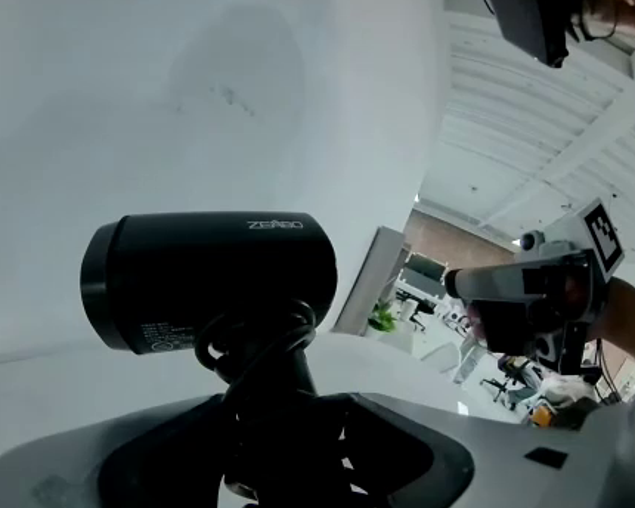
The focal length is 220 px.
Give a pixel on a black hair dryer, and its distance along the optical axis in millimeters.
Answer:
(208,279), 93 millimeters

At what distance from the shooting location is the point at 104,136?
0.380ft

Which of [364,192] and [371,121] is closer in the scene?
[371,121]

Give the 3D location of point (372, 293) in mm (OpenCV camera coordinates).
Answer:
(293, 201, 1161)

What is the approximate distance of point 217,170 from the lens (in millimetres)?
229

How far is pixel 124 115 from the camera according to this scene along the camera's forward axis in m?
0.125

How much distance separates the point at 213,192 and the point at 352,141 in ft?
1.282

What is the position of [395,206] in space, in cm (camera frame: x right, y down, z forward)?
(41.9, -26.2, 120.9)

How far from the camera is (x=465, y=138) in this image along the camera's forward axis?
202.5 centimetres

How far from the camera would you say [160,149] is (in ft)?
0.534

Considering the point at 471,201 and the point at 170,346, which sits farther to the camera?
the point at 471,201

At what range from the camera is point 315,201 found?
46.4cm

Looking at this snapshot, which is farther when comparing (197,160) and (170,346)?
(197,160)

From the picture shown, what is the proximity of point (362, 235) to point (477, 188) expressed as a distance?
2849mm

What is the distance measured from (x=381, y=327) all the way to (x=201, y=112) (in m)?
1.120

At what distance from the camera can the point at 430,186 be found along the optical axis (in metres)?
3.566

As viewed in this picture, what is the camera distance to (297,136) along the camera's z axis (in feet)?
1.117

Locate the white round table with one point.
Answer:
(73, 71)

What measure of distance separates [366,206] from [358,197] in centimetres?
12.5
